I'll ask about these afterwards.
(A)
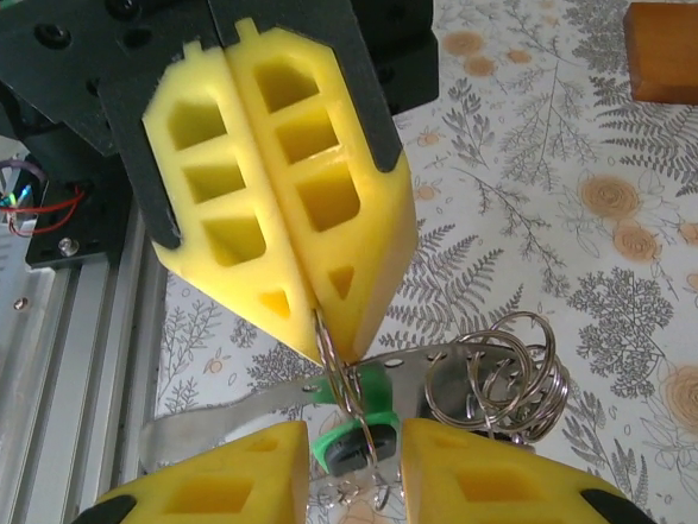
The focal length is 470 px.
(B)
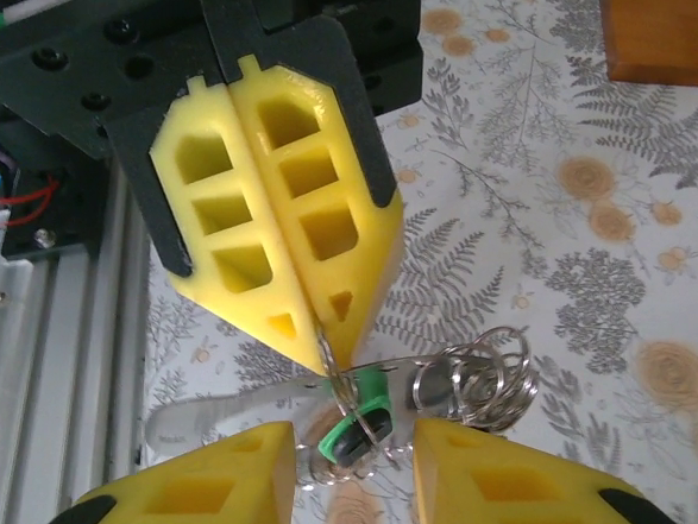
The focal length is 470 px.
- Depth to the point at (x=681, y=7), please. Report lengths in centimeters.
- 40.0 centimeters.
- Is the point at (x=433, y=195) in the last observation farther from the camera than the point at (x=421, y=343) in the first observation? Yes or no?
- Yes.
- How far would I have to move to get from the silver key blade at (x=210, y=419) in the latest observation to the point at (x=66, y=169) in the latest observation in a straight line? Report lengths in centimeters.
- 23.0 centimeters.
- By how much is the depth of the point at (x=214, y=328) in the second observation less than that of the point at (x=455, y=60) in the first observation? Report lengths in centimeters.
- 13.5 centimeters.
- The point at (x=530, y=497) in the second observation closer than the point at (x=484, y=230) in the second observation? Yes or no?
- Yes.
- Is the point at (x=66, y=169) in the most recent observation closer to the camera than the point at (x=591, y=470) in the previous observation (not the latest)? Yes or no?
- No.
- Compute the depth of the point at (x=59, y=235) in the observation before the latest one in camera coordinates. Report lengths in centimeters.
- 34.6 centimeters.
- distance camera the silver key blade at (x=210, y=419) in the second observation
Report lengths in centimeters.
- 26.9 centimeters.
